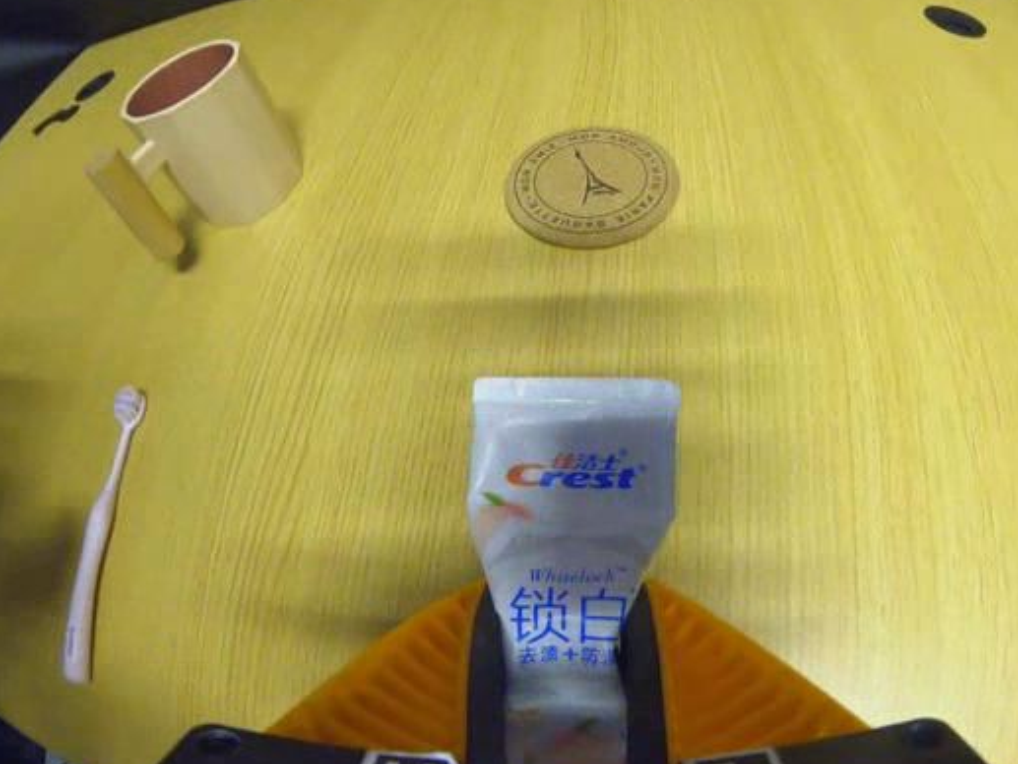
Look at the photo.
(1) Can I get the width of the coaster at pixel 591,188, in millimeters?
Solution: Approximately 91mm.
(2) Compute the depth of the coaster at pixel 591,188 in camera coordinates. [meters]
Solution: That's 0.331m.
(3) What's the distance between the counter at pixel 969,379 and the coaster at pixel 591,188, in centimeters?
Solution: The distance is about 22.0cm.
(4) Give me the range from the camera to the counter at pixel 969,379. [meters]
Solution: About 0.244m.
